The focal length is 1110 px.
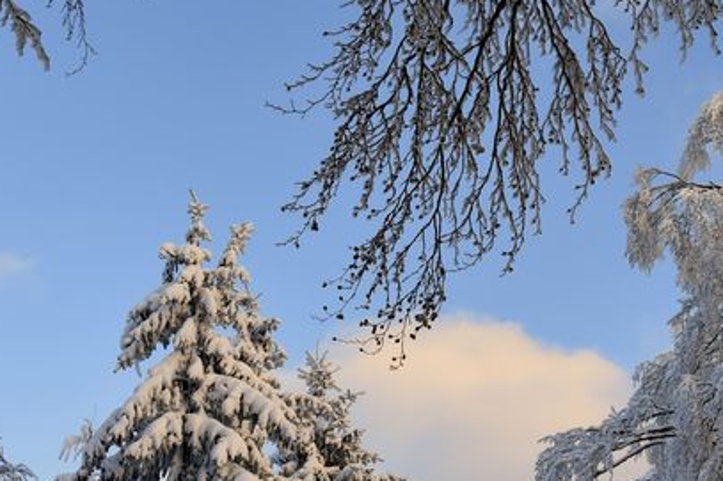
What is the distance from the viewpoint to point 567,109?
3.69 m

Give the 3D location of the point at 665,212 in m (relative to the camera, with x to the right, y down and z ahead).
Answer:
(3.48, -0.34, 12.69)

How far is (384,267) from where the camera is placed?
3607 millimetres

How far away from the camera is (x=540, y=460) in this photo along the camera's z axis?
13490mm

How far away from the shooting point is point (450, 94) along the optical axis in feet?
11.8

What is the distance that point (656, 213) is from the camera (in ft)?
41.9

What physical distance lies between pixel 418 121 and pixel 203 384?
1211 centimetres

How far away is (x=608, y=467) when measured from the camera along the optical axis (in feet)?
42.1

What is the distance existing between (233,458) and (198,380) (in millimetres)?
1278

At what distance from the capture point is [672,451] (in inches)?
451

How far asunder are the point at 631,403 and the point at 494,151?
9.89 meters

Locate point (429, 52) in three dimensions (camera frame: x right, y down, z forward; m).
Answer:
(0.22, -0.60, 3.49)

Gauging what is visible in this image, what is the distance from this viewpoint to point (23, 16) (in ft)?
14.2

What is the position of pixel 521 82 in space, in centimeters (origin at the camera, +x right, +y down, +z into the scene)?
(54, -53, 368)

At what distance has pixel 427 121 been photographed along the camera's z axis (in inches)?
141
